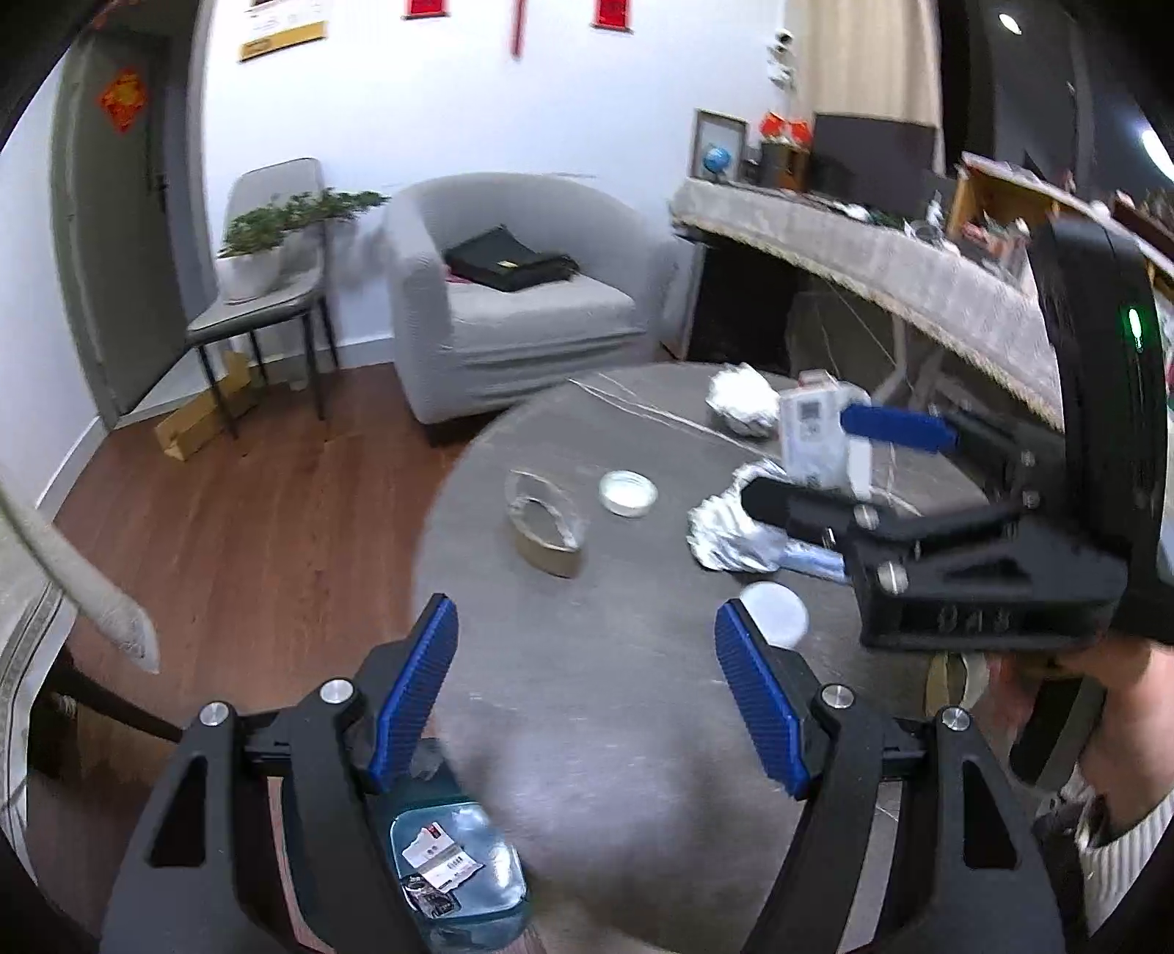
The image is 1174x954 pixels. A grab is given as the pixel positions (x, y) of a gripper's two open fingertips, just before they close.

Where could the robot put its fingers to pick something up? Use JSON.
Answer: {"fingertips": [[585, 489], [671, 505]]}

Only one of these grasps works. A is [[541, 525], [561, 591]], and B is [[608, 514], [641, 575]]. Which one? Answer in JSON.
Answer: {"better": "A", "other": "misses"}

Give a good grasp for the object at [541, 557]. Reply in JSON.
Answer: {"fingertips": [[490, 542], [602, 547]]}

